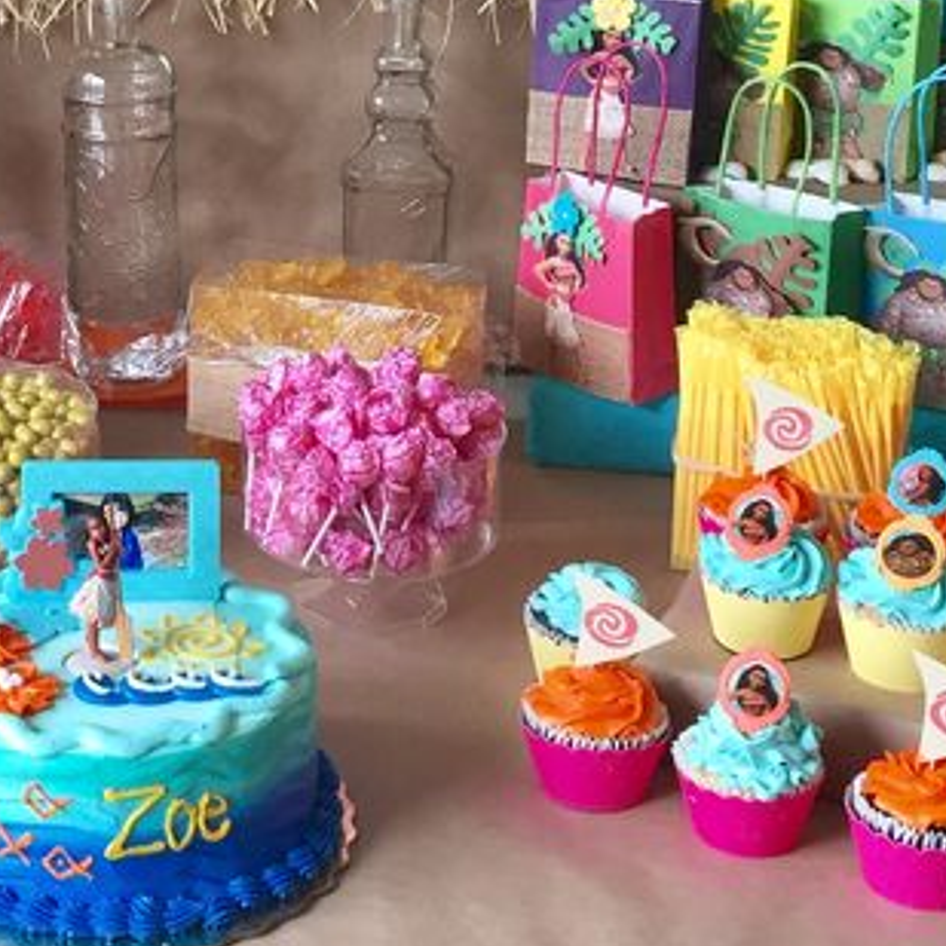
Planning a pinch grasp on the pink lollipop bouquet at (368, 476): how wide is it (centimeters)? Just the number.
16.1

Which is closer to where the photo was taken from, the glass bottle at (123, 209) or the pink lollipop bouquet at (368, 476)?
pink lollipop bouquet

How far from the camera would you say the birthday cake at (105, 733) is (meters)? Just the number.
1.572

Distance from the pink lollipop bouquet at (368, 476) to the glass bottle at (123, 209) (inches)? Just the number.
17.7

